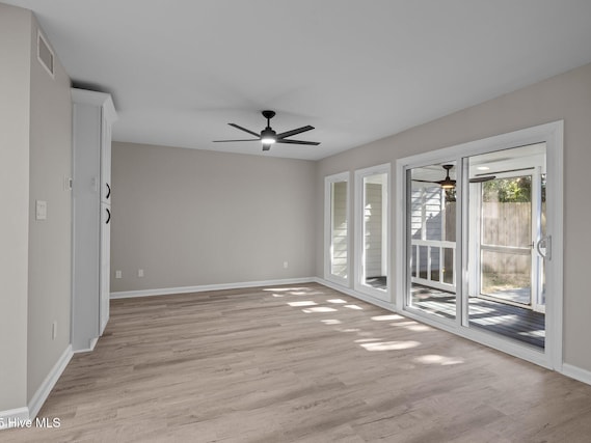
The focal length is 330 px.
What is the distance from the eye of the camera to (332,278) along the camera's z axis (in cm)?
644

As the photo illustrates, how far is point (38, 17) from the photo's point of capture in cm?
217

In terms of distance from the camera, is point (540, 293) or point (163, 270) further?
point (163, 270)

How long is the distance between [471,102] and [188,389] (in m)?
3.90

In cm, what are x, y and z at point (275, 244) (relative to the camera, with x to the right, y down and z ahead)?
(-40, 46, 661)

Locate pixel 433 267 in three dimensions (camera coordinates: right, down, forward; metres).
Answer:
(2.24, 0.74, 5.31)

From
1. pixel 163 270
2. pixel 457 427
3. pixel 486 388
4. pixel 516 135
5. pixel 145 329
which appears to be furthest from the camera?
pixel 163 270

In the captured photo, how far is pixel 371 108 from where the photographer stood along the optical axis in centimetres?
380

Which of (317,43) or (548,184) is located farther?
(548,184)

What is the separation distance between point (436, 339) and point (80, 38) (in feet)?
14.1

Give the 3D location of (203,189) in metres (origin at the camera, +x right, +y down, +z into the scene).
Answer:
(-1.69, -0.59, 6.03)

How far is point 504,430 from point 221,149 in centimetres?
543

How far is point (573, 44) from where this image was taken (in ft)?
7.81

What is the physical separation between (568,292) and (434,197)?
2.17 metres

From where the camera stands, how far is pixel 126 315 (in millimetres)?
4468

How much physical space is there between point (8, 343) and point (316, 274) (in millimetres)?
5408

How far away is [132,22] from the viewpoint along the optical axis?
2.20 m

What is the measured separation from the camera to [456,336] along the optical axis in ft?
12.4

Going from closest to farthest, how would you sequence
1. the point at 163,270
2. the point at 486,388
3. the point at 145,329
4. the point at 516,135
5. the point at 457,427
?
1. the point at 457,427
2. the point at 486,388
3. the point at 516,135
4. the point at 145,329
5. the point at 163,270

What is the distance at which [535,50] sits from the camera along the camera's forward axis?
8.15 ft

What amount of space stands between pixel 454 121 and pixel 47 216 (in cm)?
416

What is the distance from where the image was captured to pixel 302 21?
2178 millimetres
